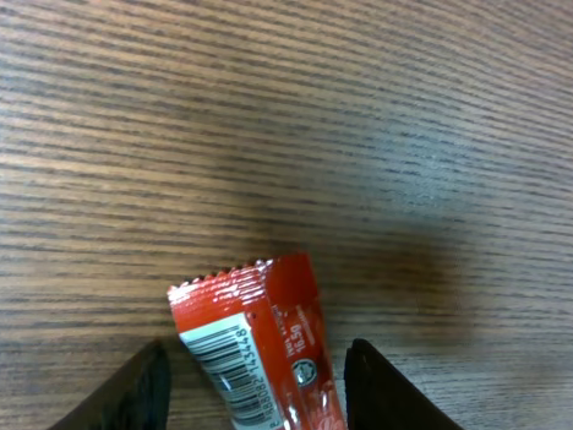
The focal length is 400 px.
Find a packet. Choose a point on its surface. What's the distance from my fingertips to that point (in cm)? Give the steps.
Where the fingertips would meet: at (254, 362), depth ≈ 9.5 cm
Packet: at (246, 310), depth ≈ 8.9 cm
Ahead = object depth − fingertip depth = 8.9 − 9.5 = -0.6 cm
Right of the fingertips ≈ -0.2 cm
Down from the fingertips ≈ -1.4 cm
Total distance = √(ahead² + right² + down²) = √((-0.6)² + (-0.2)² + (-1.4)²) = 1.5 cm
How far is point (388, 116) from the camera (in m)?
0.10
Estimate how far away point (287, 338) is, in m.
0.09
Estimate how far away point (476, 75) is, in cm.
10.8
